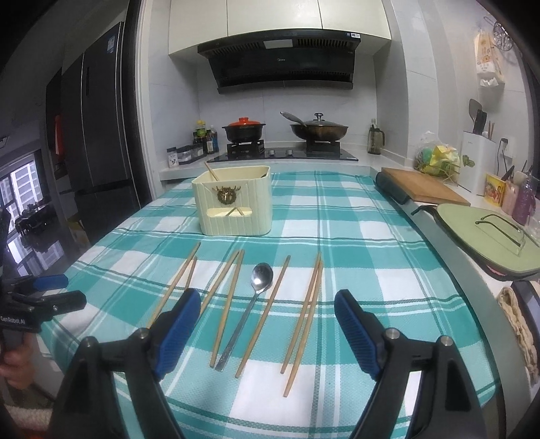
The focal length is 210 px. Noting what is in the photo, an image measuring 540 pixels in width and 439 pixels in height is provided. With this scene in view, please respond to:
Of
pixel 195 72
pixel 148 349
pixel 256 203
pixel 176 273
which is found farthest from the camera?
pixel 195 72

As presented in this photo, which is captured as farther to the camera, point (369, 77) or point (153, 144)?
point (369, 77)

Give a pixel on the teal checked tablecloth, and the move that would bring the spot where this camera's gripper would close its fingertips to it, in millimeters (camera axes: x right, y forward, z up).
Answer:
(354, 257), offset (159, 222, -6)

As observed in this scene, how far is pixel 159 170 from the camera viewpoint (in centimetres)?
94.4

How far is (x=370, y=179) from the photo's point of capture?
760 mm

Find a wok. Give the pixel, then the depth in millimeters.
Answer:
[319,130], 900 millimeters

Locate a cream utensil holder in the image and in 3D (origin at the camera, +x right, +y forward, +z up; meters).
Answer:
[236, 202], at (-0.058, 0.405, 0.061)

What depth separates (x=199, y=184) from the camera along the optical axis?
1.284ft

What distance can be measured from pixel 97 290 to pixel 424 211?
27.70 inches

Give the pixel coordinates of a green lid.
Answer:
(489,233)

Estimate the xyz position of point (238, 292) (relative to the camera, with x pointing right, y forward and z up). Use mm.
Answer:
(-41, 298, -88)

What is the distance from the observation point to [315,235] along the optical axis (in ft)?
1.395

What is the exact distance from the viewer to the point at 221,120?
130.3cm

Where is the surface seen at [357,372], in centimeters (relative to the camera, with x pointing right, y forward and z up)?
(9.9, 17.1, -14.9)

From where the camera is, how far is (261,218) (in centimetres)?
42.3

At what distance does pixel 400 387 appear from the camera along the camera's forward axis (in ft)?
0.134

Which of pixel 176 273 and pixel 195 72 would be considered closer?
pixel 176 273

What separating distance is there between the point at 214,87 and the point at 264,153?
71.4 cm

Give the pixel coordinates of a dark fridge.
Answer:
[95,135]

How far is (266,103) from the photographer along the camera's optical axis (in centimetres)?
120.1

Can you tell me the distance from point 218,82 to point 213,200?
45.05 inches

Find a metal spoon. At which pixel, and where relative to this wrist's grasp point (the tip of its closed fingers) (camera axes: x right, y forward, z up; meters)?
(262, 278), offset (-0.006, 0.173, -0.029)

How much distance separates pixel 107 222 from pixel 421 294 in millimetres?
1599
